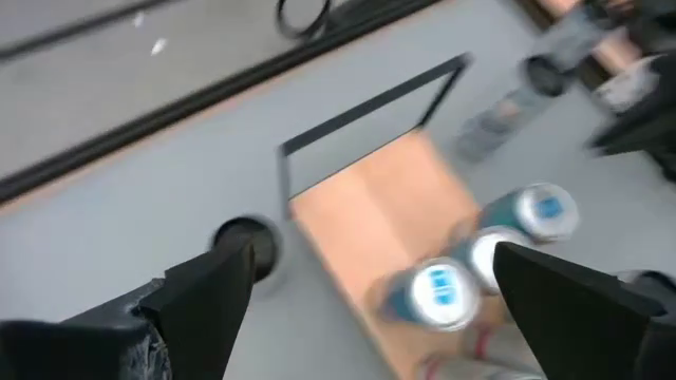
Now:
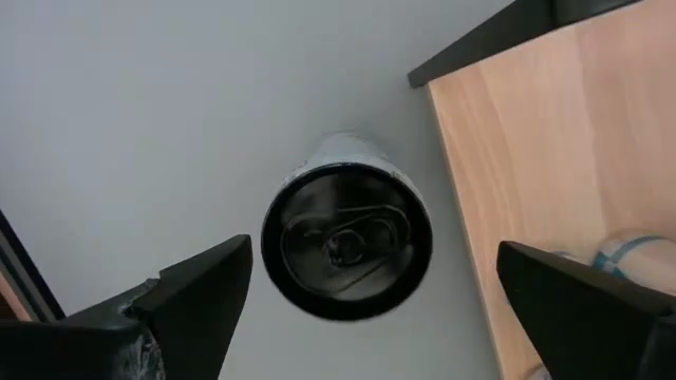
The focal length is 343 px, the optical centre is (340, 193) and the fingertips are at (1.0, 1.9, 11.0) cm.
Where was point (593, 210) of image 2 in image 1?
[389, 247]
